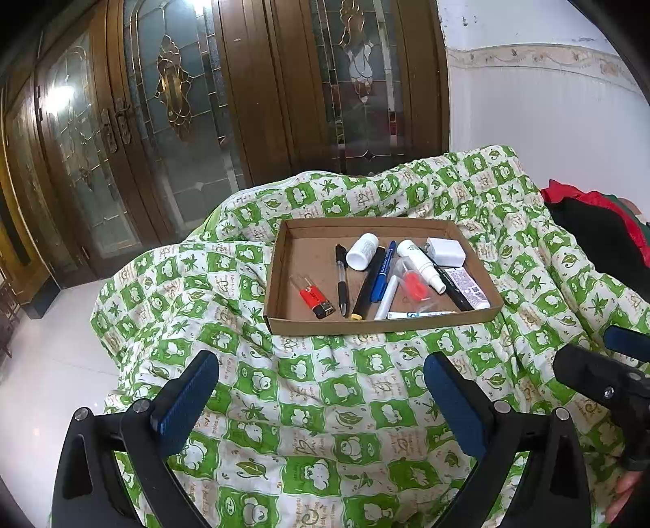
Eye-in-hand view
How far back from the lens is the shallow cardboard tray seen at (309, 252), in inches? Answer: It's roughly 15.6 in from the lens.
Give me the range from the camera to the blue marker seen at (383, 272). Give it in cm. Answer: That's 34.1 cm.
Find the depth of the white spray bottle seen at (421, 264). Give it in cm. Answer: I'd say 32.9 cm.
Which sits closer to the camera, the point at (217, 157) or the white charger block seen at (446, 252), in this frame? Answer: The white charger block seen at (446, 252) is closest.
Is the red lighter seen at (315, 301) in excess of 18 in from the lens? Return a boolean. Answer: False
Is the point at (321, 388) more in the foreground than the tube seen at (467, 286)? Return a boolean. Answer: True
